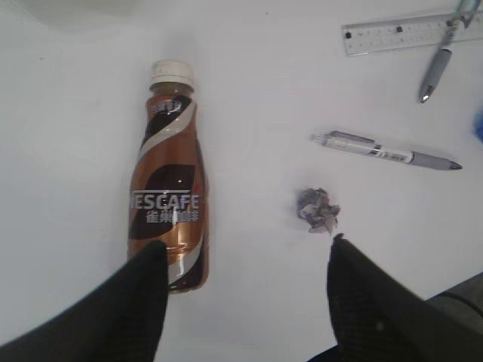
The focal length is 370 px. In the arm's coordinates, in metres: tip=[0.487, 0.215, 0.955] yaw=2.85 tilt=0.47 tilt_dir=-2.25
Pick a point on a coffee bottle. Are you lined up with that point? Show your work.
Coffee bottle: pixel (170, 212)
Going straight down, the gripper lands at: (206, 225)
Error right in the image ≈ -0.025 m
Error up in the image ≈ 0.010 m
Image right, in the arm's axes = (cos(yaw), sin(yaw)) = (cos(2.85), sin(2.85)) = (-0.958, 0.287)
Image up, in the arm's axes = (-sin(yaw), cos(yaw)) = (-0.287, -0.958)
Move = error right × image right + error up × image up = -0.025 × (-0.958, 0.287) + 0.010 × (-0.287, -0.958) = (0.021, -0.017) m
Target = tip + move = (0.487, 0.215) + (0.021, -0.017) = (0.508, 0.198) m
Length of the move = √(0.021² + (-0.017)²) = 0.027 m
Lined up (within 0.02 m)? 0.027 ≥ 0.02, so no
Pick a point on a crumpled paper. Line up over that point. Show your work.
Crumpled paper: pixel (317, 210)
Going straight down, the gripper lands at: (206, 225)
Error right in the image ≈ 0.093 m
Error up in the image ≈ 0.009 m
Image right, in the arm's axes = (cos(yaw), sin(yaw)) = (cos(2.85), sin(2.85)) = (-0.958, 0.287)
Image up, in the arm's axes = (-sin(yaw), cos(yaw)) = (-0.287, -0.958)
Move = error right × image right + error up × image up = 0.093 × (-0.958, 0.287) + 0.009 × (-0.287, -0.958) = (-0.092, 0.018) m
Target = tip + move = (0.487, 0.215) + (-0.092, 0.018) = (0.395, 0.233) m
Length of the move = √((-0.092)² + 0.018²) = 0.094 m
Lined up already (within 0.02 m)? 0.094 ≥ 0.02, so no
